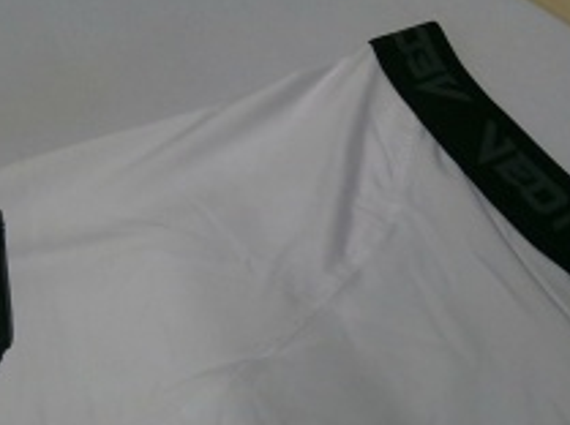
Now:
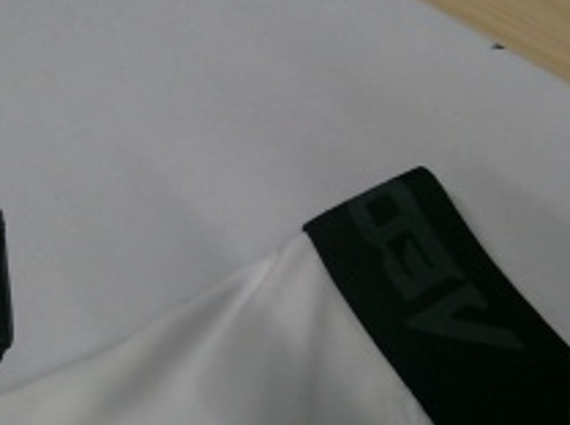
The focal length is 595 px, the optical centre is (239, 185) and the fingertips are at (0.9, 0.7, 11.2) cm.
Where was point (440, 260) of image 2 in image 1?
[437, 63]
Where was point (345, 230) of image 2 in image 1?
[389, 45]
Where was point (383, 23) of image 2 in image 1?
out of view
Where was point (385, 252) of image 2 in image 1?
[409, 55]
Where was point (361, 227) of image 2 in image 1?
[398, 42]
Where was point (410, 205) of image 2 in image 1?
[425, 38]
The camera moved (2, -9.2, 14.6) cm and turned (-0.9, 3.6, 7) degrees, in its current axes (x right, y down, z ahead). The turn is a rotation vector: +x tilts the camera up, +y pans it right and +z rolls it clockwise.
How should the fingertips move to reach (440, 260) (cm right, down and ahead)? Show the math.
Same point in image 1: (437, 63)
Lens distortion: small
Corrected for the turn = (437, 63) rotated by (0.9, -3.6, -7) degrees = (380, 35)
Disparity in y = 35 − 260 = -225 px
Pixels from centre = 35 − 185 = -150 px
Depth = (focal length × move down − pixels from centre × move ahead) ÷ disparity = (595 × (-9.2) − (-150) × 14.6) ÷ (-225) = (-5474 − (-2190)) ÷ (-225) = -3284 ÷ (-225) = 14.6 cm
Right of the camera = (x − centre x) × depth ÷ focal length = (440 − 239) × 14.6 ÷ 595 = 4.9 cm
Down from the camera = (y − centre y) × depth ÷ focal length = (260 − 185) × 14.6 ÷ 595 = 1.8 cm
From the fingertips = (right, down, depth) − fingertips = (4.9, 1.8, 14.6) − (0.9, 0.7, 11.2) = (4.0, 1.1, 3.4) cm
Between the fingers? no
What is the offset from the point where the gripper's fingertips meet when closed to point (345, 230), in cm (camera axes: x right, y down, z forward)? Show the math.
Same point in image 1: (389, 45)
Lens distortion: small
Corrected for the turn = (389, 45) rotated by (0.9, -3.6, -7) degrees = (332, 22)
Disparity in y = 22 − 230 = -208 px
Pixels from centre = 22 − 185 = -163 px
Depth = (focal length × move down − pixels from centre × move ahead) ÷ disparity = (595 × (-9.2) − (-163) × 14.6) ÷ (-208) = (-5474 − (-2379.8)) ÷ (-208) = -3094.2 ÷ (-208) = 14.9 cm
Right of the camera = (x − centre x) × depth ÷ focal length = (345 − 239) × 14.9 ÷ 595 = 2.7 cm
Down from the camera = (y − centre y) × depth ÷ focal length = (230 − 185) × 14.9 ÷ 595 = 1.1 cm
From the fingertips = (right, down, depth) − fingertips = (2.7, 1.1, 14.9) − (0.9, 0.7, 11.2) = (1.8, 0.4, 3.7) cm
Between the fingers? no
